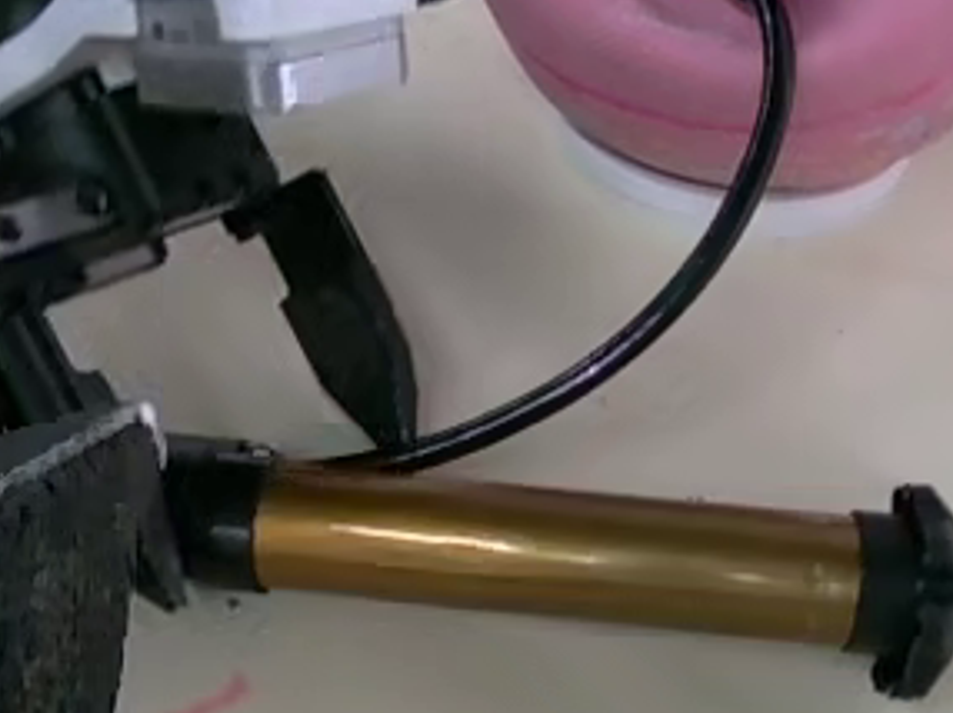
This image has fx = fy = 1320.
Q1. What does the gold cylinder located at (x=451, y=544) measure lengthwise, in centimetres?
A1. 12.7

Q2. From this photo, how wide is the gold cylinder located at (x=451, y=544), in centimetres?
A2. 2.5

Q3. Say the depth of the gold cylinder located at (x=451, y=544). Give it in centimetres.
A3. 27.9

